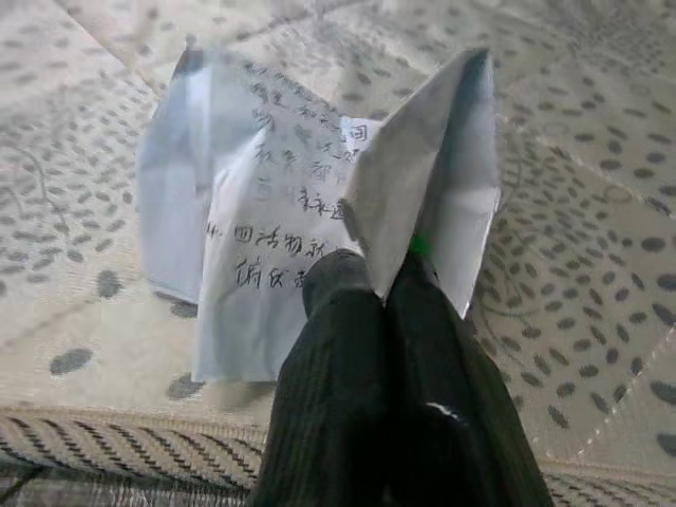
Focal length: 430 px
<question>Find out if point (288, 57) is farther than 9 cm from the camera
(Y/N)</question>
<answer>Y</answer>
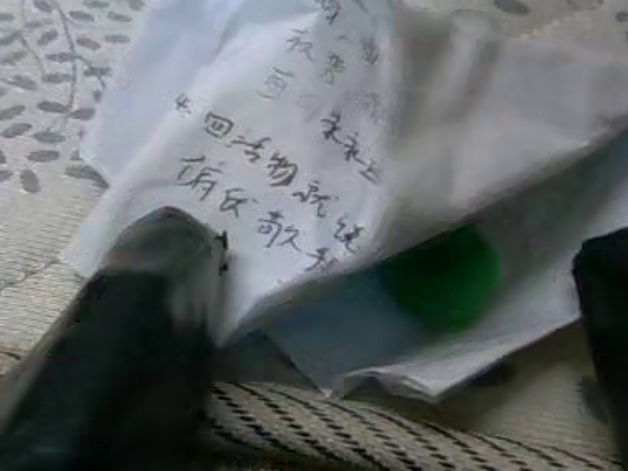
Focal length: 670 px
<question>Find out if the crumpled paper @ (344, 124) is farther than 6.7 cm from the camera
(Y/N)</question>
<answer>Y</answer>
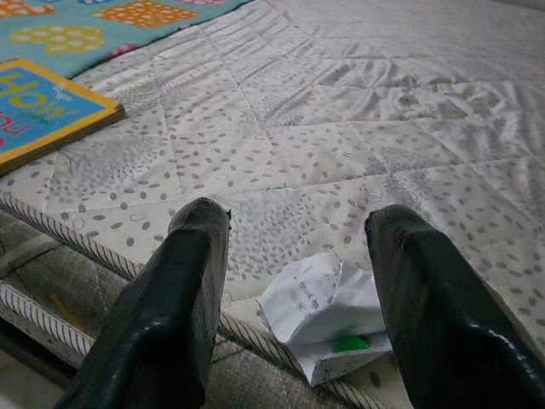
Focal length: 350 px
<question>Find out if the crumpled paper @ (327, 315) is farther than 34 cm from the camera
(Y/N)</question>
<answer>N</answer>
